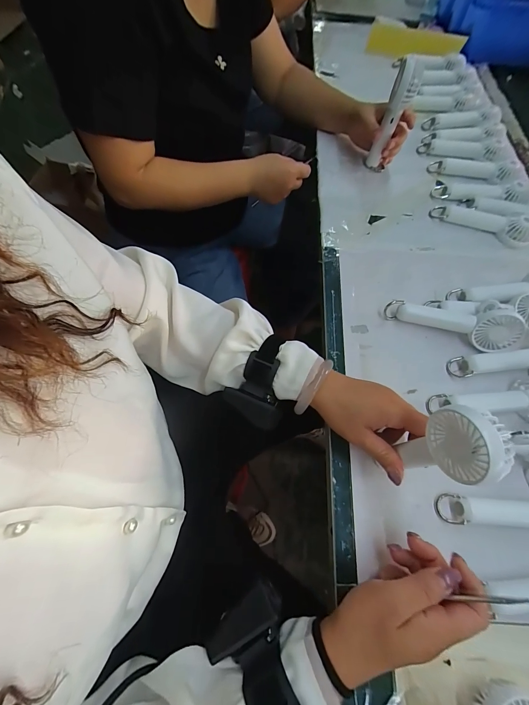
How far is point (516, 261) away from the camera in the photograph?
48.1 centimetres

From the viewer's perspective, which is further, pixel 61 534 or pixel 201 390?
pixel 201 390

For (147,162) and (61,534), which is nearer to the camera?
(61,534)

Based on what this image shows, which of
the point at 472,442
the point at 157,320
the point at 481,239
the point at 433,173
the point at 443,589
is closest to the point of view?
the point at 472,442

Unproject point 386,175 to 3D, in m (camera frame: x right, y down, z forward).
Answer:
(0.223, -0.322, 0.539)

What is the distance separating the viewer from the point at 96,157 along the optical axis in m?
0.40

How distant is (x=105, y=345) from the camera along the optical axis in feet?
0.68

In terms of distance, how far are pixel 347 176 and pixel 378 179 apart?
2.22 inches

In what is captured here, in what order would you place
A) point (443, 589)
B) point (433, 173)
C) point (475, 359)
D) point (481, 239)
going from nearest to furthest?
point (443, 589) → point (475, 359) → point (481, 239) → point (433, 173)

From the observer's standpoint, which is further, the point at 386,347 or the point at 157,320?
the point at 386,347

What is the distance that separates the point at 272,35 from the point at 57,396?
2.323 ft

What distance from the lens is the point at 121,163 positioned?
1.353 ft

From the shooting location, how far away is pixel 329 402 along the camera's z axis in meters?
0.30

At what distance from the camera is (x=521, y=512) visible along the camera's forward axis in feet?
1.01

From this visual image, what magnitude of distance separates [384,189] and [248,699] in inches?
26.01

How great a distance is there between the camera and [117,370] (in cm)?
21.3

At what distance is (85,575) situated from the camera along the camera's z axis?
179 millimetres

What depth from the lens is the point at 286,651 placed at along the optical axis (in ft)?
0.77

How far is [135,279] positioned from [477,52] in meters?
1.03

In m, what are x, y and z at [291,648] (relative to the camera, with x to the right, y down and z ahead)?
(0.021, 0.234, 0.235)

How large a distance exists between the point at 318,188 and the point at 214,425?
441 millimetres

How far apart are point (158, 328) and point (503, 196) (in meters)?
0.61

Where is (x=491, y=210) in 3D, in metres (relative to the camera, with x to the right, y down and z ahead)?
(0.386, -0.242, 0.503)
